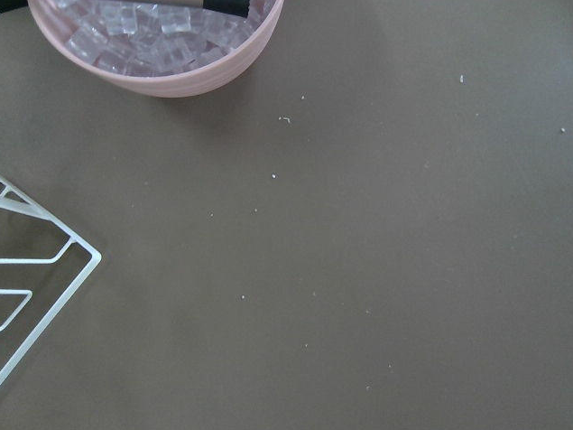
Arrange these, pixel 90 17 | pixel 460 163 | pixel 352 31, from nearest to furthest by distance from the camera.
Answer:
pixel 90 17, pixel 460 163, pixel 352 31

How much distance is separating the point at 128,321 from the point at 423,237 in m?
0.262

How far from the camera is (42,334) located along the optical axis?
357mm

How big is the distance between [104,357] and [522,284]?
35.7cm

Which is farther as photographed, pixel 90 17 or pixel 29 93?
pixel 29 93

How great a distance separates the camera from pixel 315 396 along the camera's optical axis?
34.2 cm

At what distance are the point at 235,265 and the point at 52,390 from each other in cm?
18.4

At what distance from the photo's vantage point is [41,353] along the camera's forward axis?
1.163 feet

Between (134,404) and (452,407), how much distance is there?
0.260 metres

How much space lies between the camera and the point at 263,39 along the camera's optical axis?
13.09 inches

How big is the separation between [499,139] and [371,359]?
0.734 ft

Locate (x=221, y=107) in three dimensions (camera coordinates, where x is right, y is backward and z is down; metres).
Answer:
(-0.060, -0.387, -0.099)

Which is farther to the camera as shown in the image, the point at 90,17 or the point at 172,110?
the point at 172,110

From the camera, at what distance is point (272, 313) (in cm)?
35.5

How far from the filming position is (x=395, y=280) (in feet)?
1.169

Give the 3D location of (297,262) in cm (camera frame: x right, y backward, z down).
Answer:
(0.9, -36.1, 4.1)

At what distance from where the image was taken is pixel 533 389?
1.109ft

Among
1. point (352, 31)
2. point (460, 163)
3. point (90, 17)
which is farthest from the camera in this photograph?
point (352, 31)

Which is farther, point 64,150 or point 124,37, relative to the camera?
point 64,150

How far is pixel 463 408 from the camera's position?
33.7 centimetres

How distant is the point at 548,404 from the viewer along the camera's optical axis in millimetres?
336

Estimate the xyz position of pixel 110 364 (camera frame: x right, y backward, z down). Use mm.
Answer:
(-148, -351, 125)

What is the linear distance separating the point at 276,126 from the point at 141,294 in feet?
0.621
